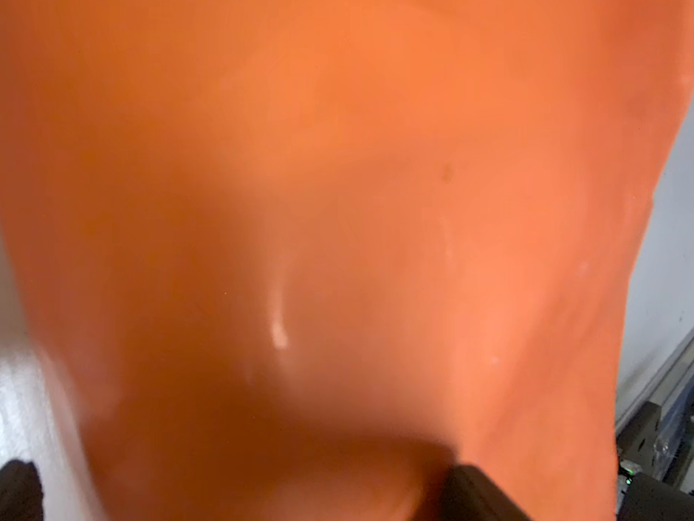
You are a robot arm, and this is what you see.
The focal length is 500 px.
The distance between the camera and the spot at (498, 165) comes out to 7.7 cm.
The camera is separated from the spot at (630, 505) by 41.6 cm.
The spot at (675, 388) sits 55.7 cm from the camera.
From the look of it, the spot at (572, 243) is 9.6 cm from the camera.
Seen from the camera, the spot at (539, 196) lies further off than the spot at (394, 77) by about 2.3 cm.
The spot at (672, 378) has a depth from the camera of 55.2 cm.
